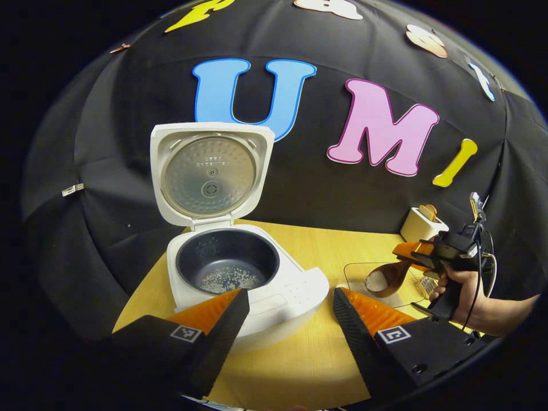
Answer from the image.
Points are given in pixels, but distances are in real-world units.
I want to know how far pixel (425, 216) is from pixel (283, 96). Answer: 75.8 centimeters
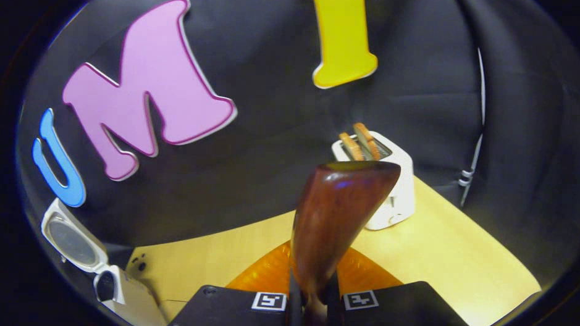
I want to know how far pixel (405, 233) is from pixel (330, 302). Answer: 36.3 centimeters
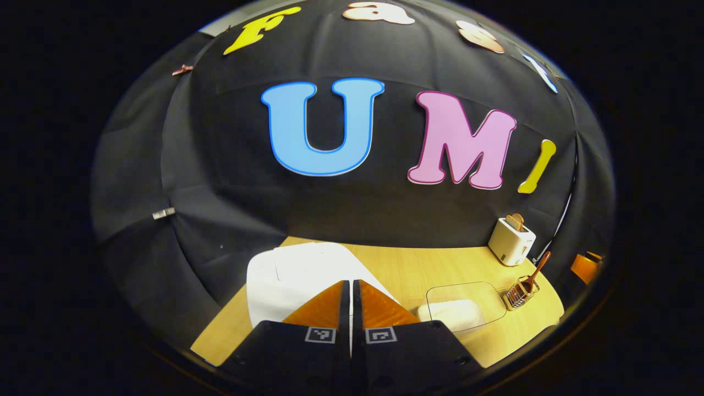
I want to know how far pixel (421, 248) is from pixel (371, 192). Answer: 37.1 centimeters
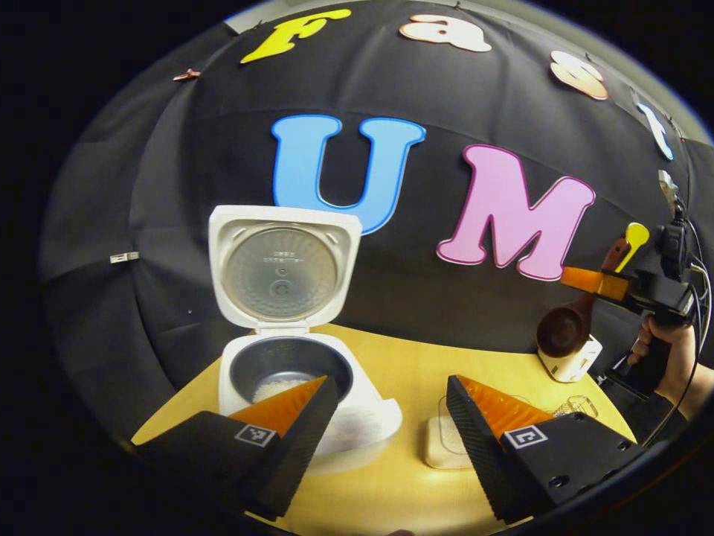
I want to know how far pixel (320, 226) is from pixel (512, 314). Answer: 58.1 centimeters
